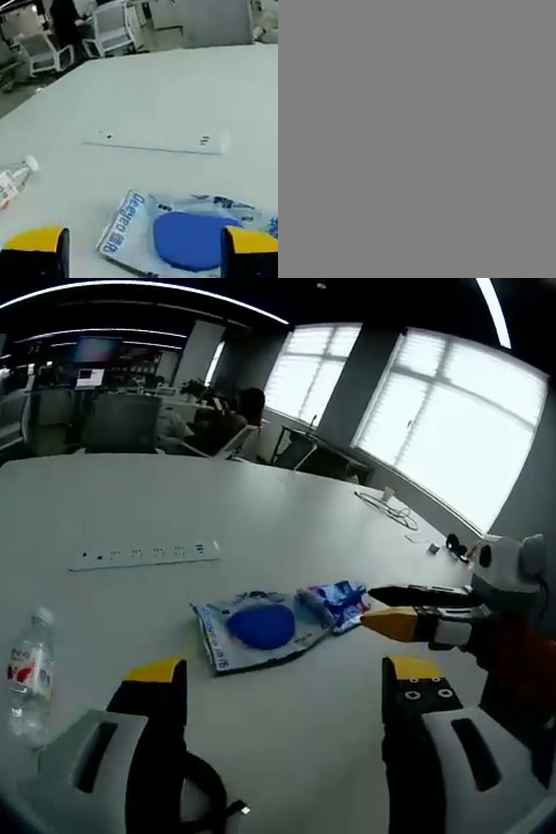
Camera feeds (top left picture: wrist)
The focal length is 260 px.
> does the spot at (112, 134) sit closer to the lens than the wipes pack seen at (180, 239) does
Nope
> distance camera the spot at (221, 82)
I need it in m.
0.631 metres
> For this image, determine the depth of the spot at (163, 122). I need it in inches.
21.1 inches
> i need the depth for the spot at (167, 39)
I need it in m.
4.307 metres
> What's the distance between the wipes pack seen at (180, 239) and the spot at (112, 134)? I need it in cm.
31.6 centimetres
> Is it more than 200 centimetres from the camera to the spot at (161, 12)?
Yep
